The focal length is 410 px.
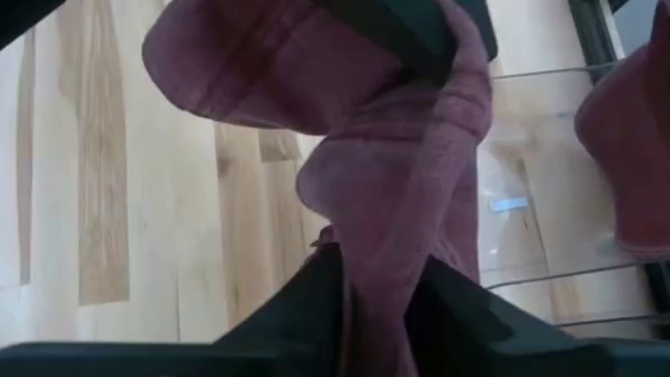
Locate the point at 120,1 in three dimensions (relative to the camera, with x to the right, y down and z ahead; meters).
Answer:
(-0.229, -0.199, 0.433)

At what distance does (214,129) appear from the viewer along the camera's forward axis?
0.409m

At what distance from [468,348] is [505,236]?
36.7 cm

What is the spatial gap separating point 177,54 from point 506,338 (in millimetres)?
103

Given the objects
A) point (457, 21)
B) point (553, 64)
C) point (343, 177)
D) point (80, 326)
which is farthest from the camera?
point (553, 64)

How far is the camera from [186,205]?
0.392 m

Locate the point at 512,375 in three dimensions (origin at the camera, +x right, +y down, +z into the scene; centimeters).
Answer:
(2.2, 2.3, 5.1)

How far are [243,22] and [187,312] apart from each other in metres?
0.325

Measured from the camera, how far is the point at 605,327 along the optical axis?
38.5 cm

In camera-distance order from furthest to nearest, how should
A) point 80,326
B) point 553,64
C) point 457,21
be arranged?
point 553,64 → point 80,326 → point 457,21

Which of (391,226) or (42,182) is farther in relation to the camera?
(42,182)

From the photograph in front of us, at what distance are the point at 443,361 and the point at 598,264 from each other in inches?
15.84

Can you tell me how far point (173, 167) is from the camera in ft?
1.308

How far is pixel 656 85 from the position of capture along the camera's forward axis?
1.042 ft

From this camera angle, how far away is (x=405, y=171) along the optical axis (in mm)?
92

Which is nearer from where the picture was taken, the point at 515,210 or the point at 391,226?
the point at 391,226

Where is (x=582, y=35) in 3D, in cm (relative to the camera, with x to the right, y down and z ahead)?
(27.0, -16.7, 44.8)

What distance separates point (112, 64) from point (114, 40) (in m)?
0.028

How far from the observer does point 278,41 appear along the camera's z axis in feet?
0.352

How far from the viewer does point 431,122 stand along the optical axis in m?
0.091

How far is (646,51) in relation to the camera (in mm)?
309

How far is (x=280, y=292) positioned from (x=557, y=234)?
15.70 inches

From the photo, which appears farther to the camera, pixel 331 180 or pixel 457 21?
pixel 331 180
